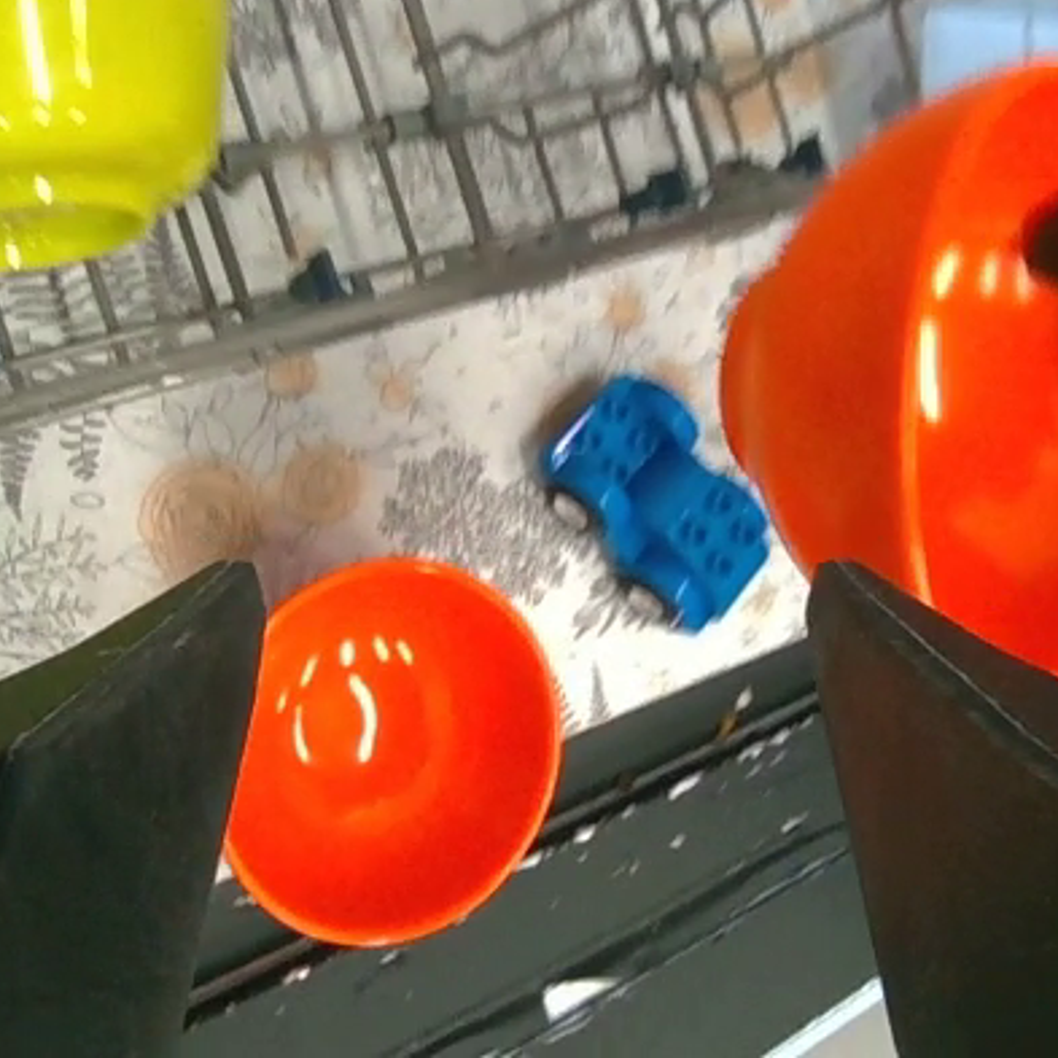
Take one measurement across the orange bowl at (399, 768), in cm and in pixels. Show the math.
True size ~ 11.0 cm
Edges: (366, 943), (437, 565)
Size in the image = sqrt((437 - 366)**2 + (943 - 565)**2) = 385 px
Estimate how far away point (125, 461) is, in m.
0.364
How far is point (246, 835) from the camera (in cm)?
31.9
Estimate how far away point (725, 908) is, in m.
0.465
